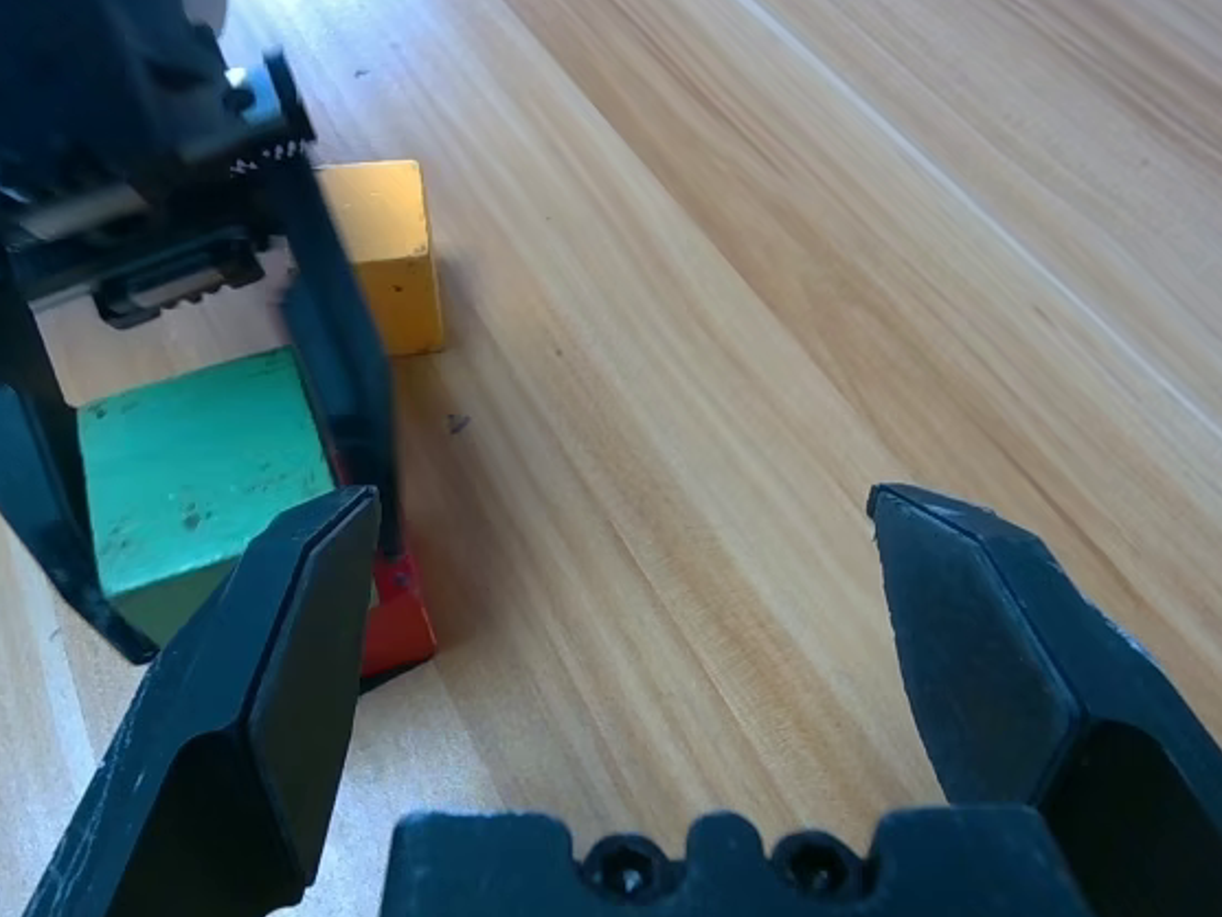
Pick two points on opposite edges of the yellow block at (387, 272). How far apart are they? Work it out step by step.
Real size ≈ 5.6 cm
Opposite edges: (367, 162), (403, 357)
Size in pixels = √((403 - 367)² + (357 - 162)²) = 198 px
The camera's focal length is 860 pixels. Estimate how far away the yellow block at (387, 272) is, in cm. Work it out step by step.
Depth = focal length · real size / size in pixels = 860 · 5.6 / 198 = 24.3 cm
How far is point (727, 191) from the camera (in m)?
0.30
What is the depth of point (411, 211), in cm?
23.9
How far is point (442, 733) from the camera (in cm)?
20.7
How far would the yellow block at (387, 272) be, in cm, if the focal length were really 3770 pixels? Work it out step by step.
Depth = focal length · real size / size in pixels = 3770 · 5.6 / 198 = 106.6 cm
